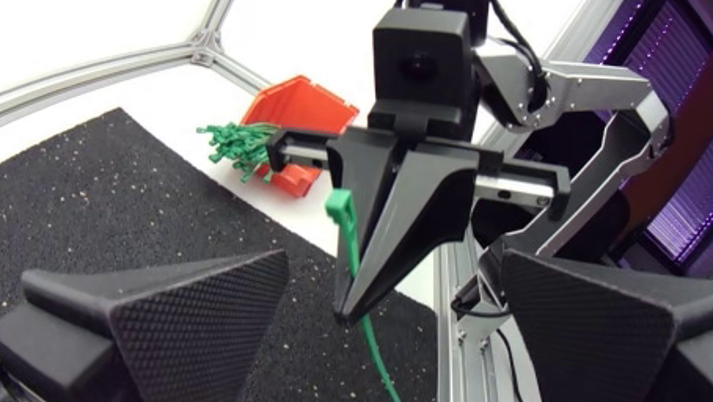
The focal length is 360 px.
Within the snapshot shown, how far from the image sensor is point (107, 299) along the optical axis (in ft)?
0.13

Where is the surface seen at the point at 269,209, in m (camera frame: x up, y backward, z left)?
(-0.014, -0.522, 0.130)

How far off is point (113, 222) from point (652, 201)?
237.4 centimetres

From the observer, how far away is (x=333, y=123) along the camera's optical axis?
68.1 cm

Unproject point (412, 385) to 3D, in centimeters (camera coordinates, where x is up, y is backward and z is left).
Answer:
(-22.0, -37.9, -6.0)

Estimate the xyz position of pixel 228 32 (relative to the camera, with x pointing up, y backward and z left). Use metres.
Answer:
(0.403, -0.765, 0.325)

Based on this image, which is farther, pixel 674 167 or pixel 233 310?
pixel 674 167

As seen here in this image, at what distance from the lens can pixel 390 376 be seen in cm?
37.6

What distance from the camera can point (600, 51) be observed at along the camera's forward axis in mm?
2061

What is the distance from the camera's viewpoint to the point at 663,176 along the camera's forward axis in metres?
1.55

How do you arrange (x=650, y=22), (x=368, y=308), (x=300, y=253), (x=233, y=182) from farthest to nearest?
(x=650, y=22)
(x=233, y=182)
(x=300, y=253)
(x=368, y=308)

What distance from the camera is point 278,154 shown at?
20.0 centimetres

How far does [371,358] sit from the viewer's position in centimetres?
38.6

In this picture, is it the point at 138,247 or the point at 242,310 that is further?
the point at 138,247

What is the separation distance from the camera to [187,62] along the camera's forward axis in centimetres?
73.2

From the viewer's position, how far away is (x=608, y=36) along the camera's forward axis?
1.97m

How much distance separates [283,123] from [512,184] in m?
0.60

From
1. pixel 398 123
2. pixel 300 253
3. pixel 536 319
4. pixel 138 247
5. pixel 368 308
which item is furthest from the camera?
pixel 300 253

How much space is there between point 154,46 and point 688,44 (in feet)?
10.76

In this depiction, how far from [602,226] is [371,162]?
1.49 meters

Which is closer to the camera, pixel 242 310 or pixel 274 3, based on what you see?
pixel 242 310

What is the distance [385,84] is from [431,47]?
3.2 centimetres

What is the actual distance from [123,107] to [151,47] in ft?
0.68
